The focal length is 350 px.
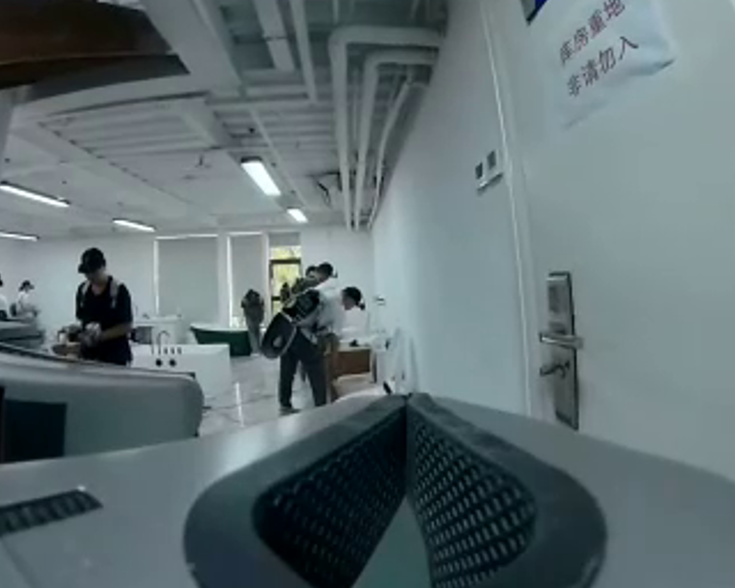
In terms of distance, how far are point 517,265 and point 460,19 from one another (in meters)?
0.96

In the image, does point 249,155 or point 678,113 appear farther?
point 249,155

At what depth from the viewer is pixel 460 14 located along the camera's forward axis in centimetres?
100.0

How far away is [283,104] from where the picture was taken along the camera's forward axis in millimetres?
1982

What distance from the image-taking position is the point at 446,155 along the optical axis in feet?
4.59

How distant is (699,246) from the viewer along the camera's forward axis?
12.93 inches

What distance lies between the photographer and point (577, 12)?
430 mm

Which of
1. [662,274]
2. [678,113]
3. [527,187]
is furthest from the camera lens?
[527,187]

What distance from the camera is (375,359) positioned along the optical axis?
3.56 m

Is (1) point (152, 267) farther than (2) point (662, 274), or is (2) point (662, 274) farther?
(1) point (152, 267)

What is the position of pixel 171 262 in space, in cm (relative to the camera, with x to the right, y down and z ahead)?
(-268.0, -34.8, 450.2)

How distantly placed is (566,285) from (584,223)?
5.42 inches

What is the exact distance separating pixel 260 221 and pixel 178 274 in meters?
1.42

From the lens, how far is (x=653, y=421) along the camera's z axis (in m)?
0.44

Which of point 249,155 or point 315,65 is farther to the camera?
point 249,155

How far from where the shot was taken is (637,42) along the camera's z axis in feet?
1.09

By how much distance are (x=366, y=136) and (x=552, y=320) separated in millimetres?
2067

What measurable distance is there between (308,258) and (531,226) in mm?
3787

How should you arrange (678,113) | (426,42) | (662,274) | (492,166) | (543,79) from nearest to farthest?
(678,113), (662,274), (543,79), (492,166), (426,42)

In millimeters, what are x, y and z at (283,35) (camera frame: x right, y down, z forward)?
(-418, -1154, 1308)

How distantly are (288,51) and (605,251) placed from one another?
165.0 centimetres

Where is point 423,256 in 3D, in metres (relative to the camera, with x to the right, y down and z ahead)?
(0.340, -0.225, 2.080)

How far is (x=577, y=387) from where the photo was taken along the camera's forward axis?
2.088 feet
